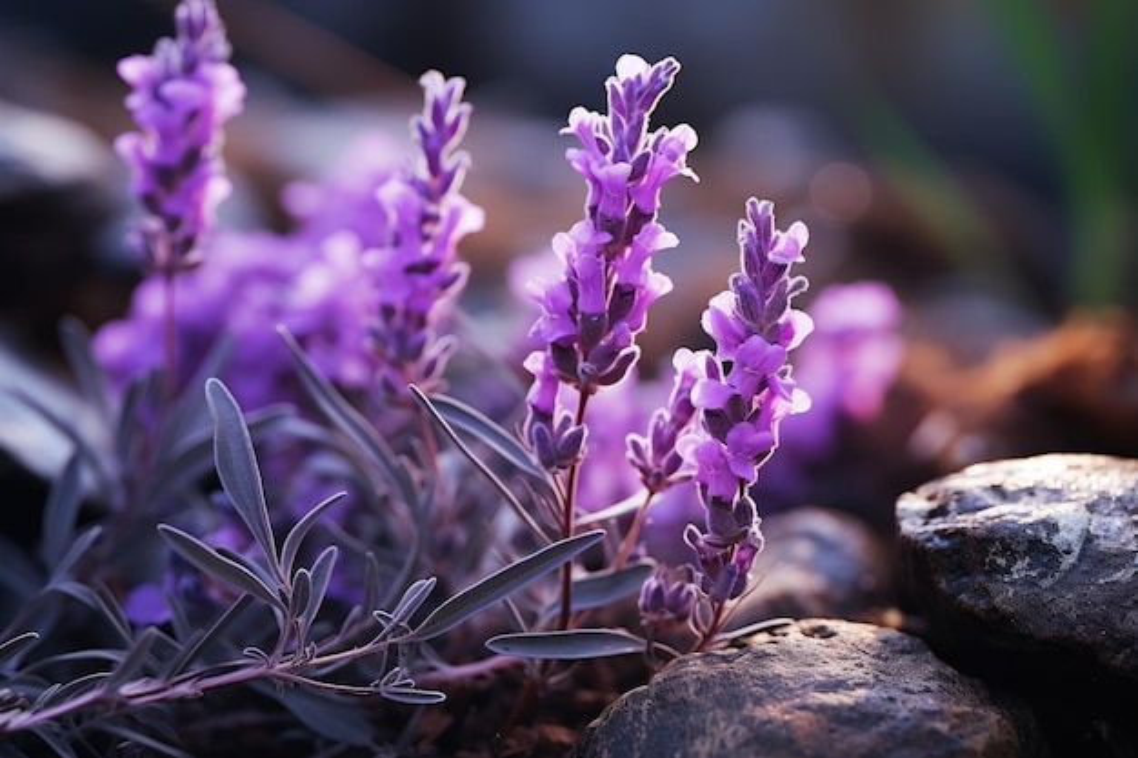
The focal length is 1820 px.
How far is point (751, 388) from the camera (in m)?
0.217
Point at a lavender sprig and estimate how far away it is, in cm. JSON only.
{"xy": [738, 409], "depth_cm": 21.8}
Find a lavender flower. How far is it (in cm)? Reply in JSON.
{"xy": [604, 251], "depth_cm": 22.2}
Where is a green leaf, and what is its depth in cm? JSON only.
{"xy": [240, 469], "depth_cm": 22.7}
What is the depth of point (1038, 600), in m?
0.223
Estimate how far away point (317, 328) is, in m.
0.303
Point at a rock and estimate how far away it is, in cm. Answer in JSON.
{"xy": [818, 568], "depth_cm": 28.7}
